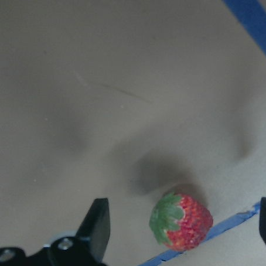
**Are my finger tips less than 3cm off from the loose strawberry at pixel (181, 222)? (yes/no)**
yes

